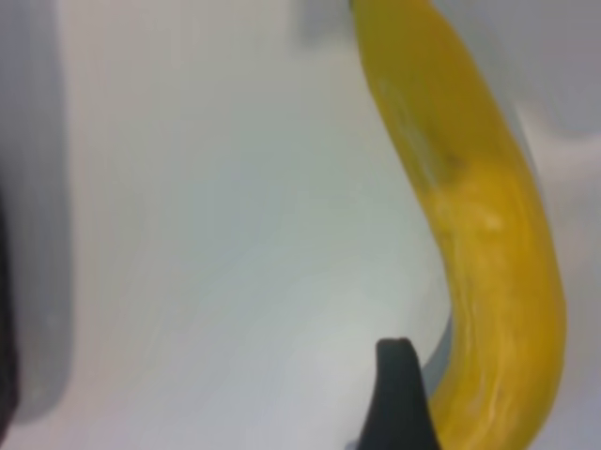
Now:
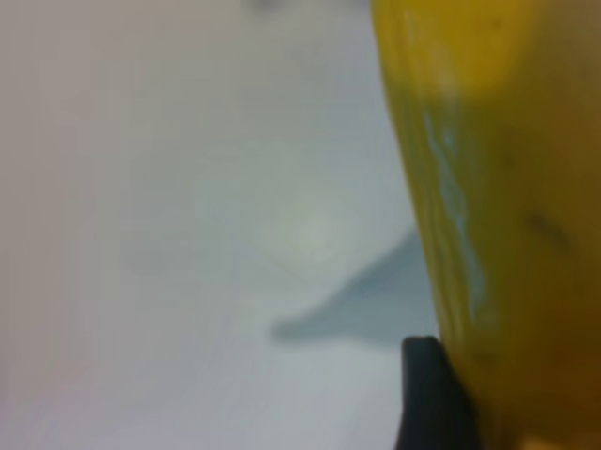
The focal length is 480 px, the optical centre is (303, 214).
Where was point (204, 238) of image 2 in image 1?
[269, 225]
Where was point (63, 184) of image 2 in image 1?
[160, 185]
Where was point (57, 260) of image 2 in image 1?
[150, 250]
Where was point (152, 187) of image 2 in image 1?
[229, 184]
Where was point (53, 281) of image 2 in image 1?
[145, 269]
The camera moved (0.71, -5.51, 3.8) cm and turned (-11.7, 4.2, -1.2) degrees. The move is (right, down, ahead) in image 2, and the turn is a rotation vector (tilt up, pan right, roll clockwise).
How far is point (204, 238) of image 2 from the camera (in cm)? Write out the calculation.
Match in image 1: (269, 225)
Lens distortion: small
With the camera's turn undone = (269, 225) rotated by (11.7, -4.2, 1.2) degrees = (233, 125)
Parallax in y = 125 - 238 = -113 px
Pixels from centre = 125 - 214 = -89 px
Depth = (focal length × move down - pixels from centre × move ahead) / parallax = (480 × (-5.51) - (-89) × 3.8) / (-113) = (-2644.8 - (-338.2)) / (-113) = -2306.6 / (-113) = 20.4 cm
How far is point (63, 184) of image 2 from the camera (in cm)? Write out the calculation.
Match in image 1: (160, 185)
Lens distortion: small
With the camera's turn undone = (160, 185) rotated by (11.7, -4.2, 1.2) degrees = (117, 78)
Parallax in y = 78 - 184 = -106 px
Pixels from centre = 78 - 214 = -136 px
Depth = (focal length × move down - pixels from centre × move ahead) / parallax = (480 × (-5.51) - (-136) × 3.8) / (-106) = (-2644.8 - (-516.8)) / (-106) = -2128 / (-106) = 20.1 cm
